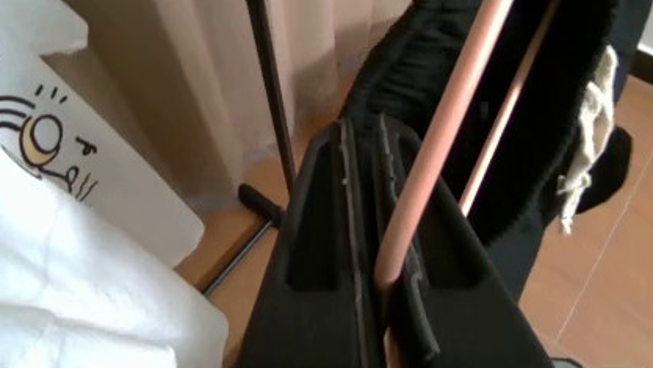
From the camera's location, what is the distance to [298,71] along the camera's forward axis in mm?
1144

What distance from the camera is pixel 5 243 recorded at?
0.314m

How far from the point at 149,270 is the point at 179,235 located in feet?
0.969

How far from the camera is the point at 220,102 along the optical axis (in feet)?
3.355

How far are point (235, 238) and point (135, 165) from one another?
627 mm

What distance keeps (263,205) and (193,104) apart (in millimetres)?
380

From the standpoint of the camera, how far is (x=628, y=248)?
1226mm

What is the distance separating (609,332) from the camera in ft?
3.714

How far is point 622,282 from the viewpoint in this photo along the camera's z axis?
118.6 centimetres

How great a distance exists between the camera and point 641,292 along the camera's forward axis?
1173 mm

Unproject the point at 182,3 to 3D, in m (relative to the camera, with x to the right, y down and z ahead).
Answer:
(-0.227, -0.285, 0.791)

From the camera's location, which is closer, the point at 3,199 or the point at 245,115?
the point at 3,199

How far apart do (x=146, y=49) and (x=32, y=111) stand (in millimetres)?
351

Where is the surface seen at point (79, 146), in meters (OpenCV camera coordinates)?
(-0.266, -0.041, 0.545)

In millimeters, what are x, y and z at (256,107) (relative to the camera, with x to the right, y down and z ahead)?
(-160, -175, 1152)

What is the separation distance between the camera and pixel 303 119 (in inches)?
51.76

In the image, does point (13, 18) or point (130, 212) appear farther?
point (130, 212)

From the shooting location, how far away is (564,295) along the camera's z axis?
3.871ft

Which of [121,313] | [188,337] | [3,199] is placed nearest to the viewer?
[3,199]

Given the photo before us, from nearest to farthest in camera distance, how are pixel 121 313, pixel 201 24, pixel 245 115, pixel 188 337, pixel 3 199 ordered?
pixel 3 199, pixel 121 313, pixel 188 337, pixel 201 24, pixel 245 115

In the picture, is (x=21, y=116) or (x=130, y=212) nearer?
(x=21, y=116)

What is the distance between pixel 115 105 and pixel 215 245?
513mm

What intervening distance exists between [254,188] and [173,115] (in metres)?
0.393
